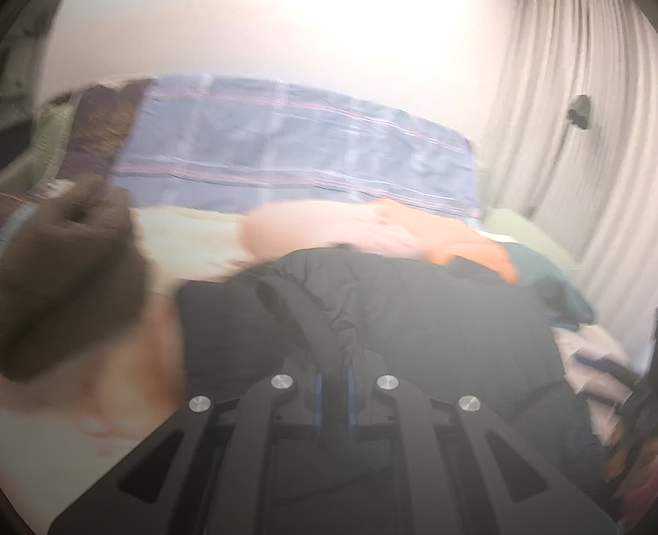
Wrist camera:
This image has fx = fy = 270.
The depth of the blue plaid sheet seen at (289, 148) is 86cm.
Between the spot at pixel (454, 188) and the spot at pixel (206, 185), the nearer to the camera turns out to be the spot at pixel (206, 185).
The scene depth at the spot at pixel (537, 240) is 89cm.
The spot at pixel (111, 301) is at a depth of 19cm.
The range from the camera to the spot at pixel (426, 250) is 38cm.
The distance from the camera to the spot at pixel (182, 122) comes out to 73cm.
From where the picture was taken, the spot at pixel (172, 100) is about 71cm away.
